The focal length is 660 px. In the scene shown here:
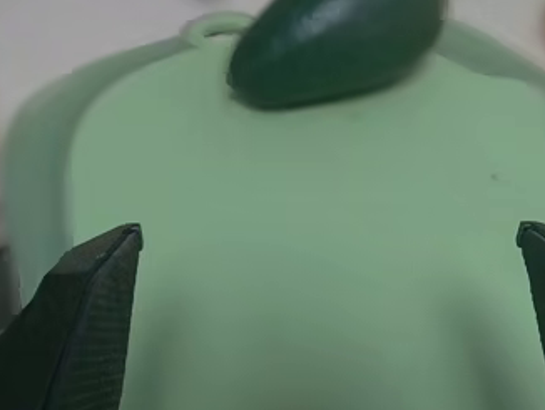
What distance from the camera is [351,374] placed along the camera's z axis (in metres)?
0.171

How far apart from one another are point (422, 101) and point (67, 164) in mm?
141

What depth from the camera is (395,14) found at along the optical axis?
0.250 metres

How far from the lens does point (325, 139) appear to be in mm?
252

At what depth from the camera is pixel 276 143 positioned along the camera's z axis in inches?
9.92

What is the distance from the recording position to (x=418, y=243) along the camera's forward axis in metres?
0.206

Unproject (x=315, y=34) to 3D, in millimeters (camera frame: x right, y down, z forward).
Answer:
(16, -64, 247)

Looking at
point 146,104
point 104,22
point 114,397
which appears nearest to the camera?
point 114,397

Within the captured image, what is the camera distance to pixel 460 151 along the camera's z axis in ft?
0.790

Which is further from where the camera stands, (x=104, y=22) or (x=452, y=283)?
(x=104, y=22)

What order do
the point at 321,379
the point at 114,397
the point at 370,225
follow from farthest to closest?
the point at 370,225 > the point at 321,379 > the point at 114,397

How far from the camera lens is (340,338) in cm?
18.0

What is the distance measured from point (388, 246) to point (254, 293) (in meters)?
0.045

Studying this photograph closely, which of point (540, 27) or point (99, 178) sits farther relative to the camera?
point (540, 27)

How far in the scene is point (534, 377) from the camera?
16.7cm

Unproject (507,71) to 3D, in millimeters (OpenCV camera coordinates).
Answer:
(101, -57, 281)

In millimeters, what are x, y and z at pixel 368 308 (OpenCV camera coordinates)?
(28, 30, 188)

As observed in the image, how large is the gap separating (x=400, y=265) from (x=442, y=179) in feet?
0.146

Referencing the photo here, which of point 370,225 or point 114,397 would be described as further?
point 370,225

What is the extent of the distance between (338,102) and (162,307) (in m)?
0.120

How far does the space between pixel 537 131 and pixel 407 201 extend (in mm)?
66

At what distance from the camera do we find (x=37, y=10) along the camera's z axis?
35.9cm

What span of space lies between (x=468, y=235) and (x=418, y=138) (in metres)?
0.054
